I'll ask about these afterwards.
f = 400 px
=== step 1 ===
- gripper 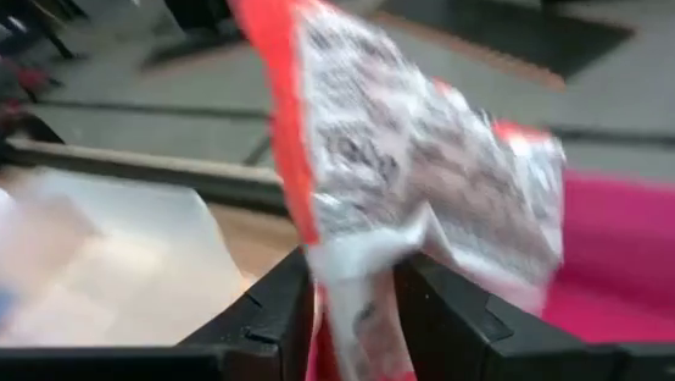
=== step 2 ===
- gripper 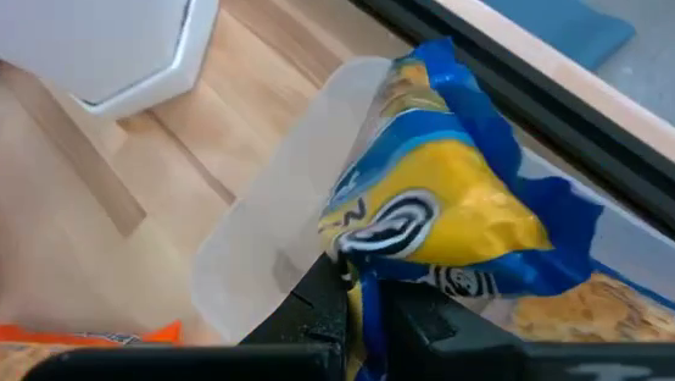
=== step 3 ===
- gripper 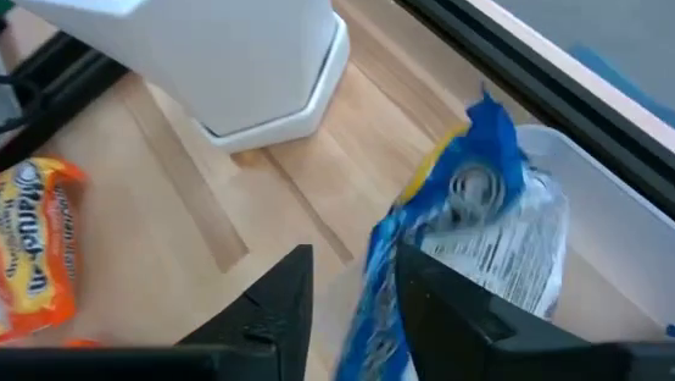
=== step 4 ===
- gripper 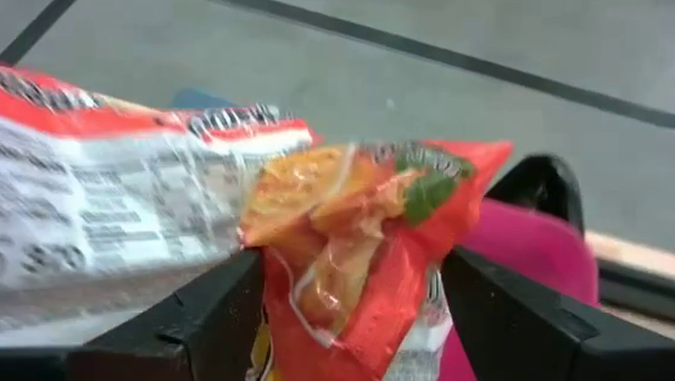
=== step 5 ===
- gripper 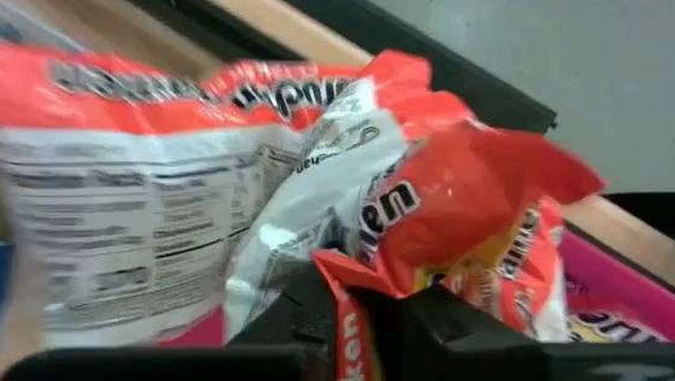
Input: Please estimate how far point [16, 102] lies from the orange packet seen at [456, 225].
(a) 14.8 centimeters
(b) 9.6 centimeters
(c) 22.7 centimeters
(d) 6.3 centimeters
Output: (b) 9.6 centimeters
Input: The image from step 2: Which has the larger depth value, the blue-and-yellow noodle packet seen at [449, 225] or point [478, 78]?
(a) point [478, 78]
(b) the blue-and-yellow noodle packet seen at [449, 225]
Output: (a) point [478, 78]
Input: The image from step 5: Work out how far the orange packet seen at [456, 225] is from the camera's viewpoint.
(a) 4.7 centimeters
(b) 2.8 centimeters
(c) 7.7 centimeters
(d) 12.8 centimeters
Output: (c) 7.7 centimeters
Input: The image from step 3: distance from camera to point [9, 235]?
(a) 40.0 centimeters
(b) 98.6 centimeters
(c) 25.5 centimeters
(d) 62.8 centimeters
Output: (c) 25.5 centimeters
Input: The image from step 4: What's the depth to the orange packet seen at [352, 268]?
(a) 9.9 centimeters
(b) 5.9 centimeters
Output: (a) 9.9 centimeters
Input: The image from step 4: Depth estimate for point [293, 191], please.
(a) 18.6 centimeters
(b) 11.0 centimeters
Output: (b) 11.0 centimeters
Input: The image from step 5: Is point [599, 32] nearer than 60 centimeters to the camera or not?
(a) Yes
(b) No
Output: (b) No
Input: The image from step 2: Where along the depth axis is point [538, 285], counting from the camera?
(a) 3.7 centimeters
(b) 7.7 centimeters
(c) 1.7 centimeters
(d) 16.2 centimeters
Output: (b) 7.7 centimeters
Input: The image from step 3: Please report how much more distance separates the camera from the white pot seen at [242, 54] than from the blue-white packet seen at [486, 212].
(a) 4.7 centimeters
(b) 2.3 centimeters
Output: (a) 4.7 centimeters
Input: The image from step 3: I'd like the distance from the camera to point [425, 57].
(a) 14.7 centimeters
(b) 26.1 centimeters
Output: (b) 26.1 centimeters
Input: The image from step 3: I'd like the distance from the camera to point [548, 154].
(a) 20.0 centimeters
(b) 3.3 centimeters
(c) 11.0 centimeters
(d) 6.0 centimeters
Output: (a) 20.0 centimeters
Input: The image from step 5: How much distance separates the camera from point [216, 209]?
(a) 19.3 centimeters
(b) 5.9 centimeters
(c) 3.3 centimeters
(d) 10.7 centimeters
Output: (d) 10.7 centimeters
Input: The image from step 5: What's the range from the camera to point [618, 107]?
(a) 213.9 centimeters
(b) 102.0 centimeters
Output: (b) 102.0 centimeters
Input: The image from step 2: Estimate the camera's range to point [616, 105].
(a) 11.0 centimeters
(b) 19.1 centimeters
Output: (b) 19.1 centimeters
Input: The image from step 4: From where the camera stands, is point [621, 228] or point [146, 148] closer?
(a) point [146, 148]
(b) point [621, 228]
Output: (a) point [146, 148]
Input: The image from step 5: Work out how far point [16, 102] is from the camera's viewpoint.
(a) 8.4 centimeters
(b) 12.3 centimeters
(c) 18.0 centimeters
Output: (a) 8.4 centimeters
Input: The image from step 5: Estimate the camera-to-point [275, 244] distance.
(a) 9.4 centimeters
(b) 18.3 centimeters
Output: (a) 9.4 centimeters
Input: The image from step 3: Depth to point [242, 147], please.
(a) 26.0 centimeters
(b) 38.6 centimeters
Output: (a) 26.0 centimeters
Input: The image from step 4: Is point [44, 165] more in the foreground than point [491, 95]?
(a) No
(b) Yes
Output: (b) Yes
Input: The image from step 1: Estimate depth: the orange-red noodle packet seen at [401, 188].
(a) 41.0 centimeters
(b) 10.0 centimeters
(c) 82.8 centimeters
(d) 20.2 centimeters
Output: (b) 10.0 centimeters
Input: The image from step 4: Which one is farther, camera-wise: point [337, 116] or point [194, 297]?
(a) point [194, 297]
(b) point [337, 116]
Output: (b) point [337, 116]
